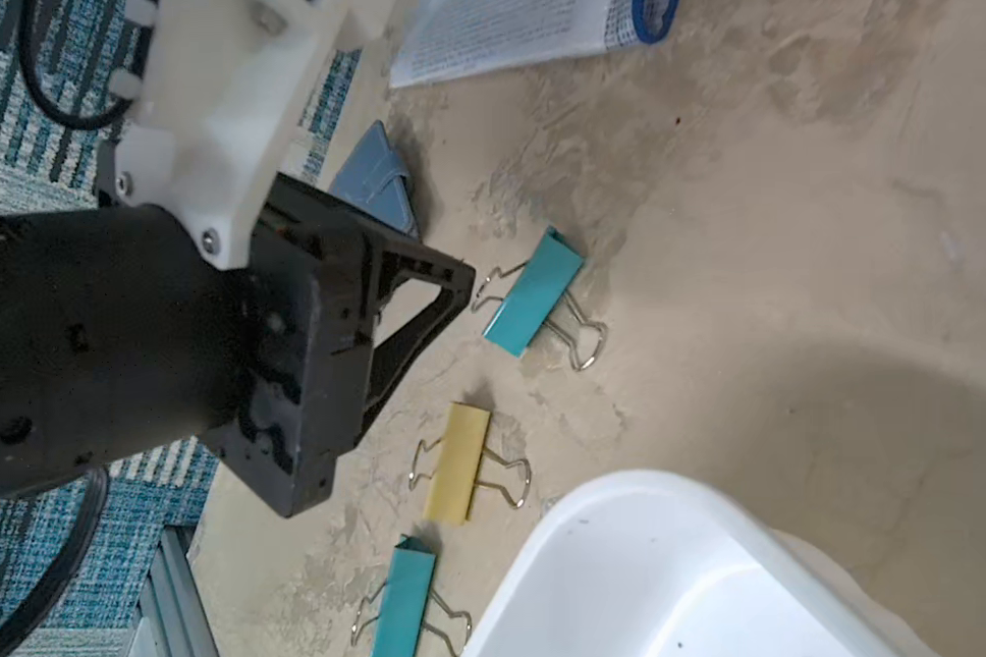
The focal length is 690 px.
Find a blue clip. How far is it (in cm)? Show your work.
Pixel: (527, 310)
Edges: (511, 268), (588, 367)
Size in the image = √((588 − 511)² + (367 − 268)²) = 125 px
Physical size ≈ 5.2 cm
Depth = focal length × physical size ÷ size in the image = 690 × 5.2 ÷ 125 = 28.7 cm
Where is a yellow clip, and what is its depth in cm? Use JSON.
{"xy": [466, 437], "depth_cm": 31.6}
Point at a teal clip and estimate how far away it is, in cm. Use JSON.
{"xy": [397, 623], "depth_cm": 32.1}
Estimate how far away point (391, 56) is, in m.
0.492
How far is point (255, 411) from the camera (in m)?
0.178
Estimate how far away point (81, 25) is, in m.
0.489
